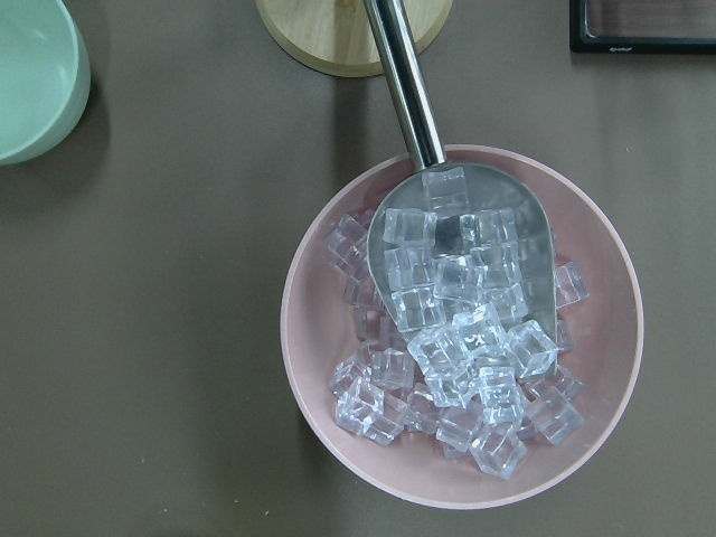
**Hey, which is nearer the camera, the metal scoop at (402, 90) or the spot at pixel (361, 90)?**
metal scoop at (402, 90)

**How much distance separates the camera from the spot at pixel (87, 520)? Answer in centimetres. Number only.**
37.3

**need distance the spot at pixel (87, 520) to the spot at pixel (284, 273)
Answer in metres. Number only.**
0.228

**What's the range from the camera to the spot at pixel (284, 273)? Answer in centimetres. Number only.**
38.1

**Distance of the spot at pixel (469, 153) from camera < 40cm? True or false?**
True

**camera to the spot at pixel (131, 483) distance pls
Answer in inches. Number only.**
14.7

